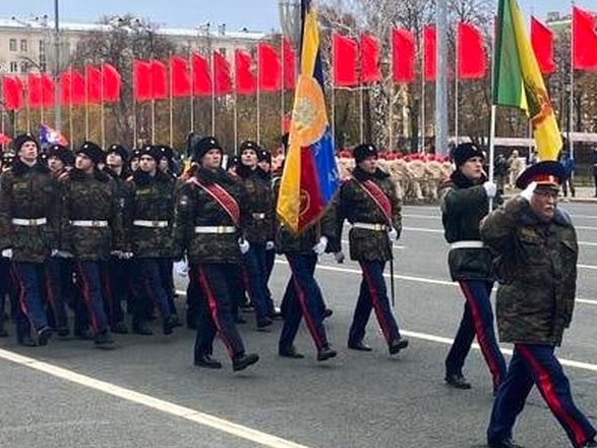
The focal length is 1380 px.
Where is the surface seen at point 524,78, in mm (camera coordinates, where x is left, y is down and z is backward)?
(-1918, -1235, -11623)

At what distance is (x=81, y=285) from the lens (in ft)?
41.4

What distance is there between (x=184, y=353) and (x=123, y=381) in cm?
131

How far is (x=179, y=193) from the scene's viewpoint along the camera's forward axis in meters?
10.9

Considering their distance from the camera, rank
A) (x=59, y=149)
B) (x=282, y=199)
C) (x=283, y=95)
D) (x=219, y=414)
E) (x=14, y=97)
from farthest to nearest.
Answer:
(x=14, y=97) > (x=283, y=95) > (x=59, y=149) > (x=282, y=199) > (x=219, y=414)

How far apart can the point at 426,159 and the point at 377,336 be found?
27.9 metres

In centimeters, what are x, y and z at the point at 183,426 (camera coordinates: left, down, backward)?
(72, 126, -869)

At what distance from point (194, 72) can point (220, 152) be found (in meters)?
47.7

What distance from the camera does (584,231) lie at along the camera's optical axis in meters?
25.9

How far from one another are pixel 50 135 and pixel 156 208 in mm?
8382

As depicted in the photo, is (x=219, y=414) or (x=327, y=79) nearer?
(x=219, y=414)

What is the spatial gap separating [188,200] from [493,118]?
3020 mm

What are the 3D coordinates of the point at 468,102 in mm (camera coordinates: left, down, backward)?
(-9271, -6649, -74885)

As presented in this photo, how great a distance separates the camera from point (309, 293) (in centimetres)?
1115

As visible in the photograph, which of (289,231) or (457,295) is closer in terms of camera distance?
(289,231)

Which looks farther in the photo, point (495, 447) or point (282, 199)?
point (282, 199)

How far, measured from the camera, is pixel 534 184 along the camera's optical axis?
24.5ft

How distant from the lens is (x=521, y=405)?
770cm

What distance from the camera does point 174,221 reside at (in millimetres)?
11176

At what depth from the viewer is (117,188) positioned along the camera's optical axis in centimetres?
1291

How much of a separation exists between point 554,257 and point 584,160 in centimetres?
6900

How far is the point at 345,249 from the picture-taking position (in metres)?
21.1

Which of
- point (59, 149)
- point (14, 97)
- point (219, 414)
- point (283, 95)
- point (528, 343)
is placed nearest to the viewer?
point (528, 343)
